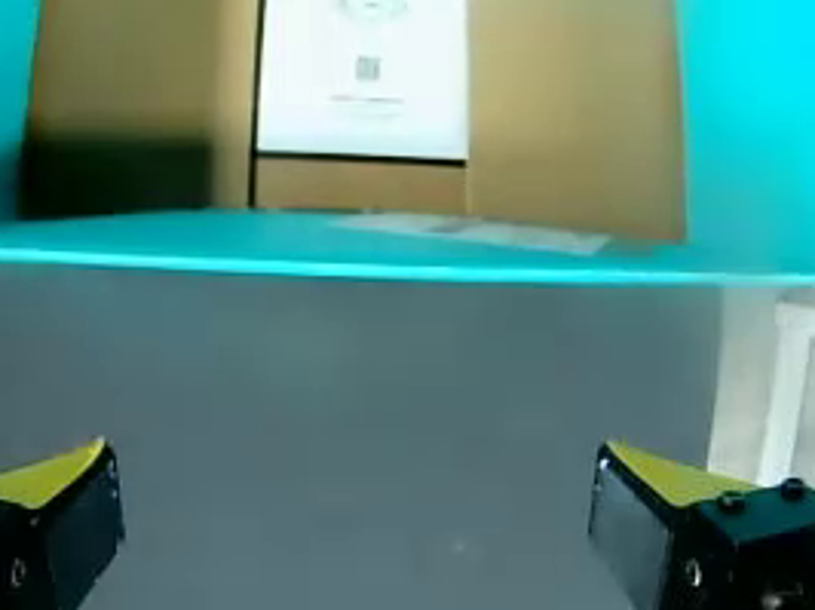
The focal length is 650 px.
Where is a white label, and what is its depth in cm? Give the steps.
Location: (363, 78)
Edge pixels: (265, 21), (464, 21)
Size in the image = 464 - 265 = 199 px
True size ≈ 11.0 cm
Depth = focal length × true size / size in the image = 650 × 11.0 / 199 = 35.9 cm
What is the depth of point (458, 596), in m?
0.353
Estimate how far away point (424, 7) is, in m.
0.344
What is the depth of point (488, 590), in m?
0.353
